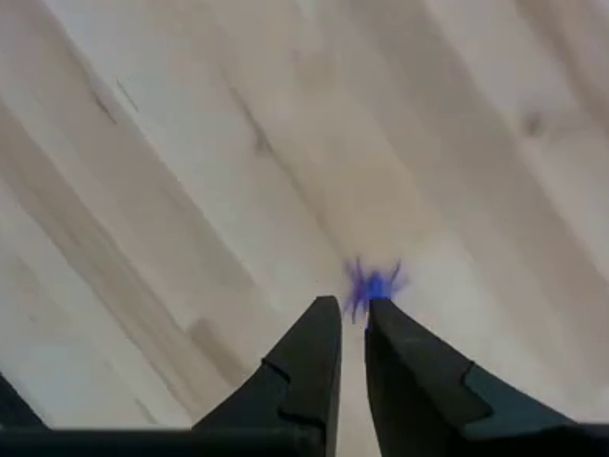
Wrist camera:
the purple spider seen at 376,284 depth estimate ... 23.7 centimetres
left or right the purple spider seen at 376,284 ... right
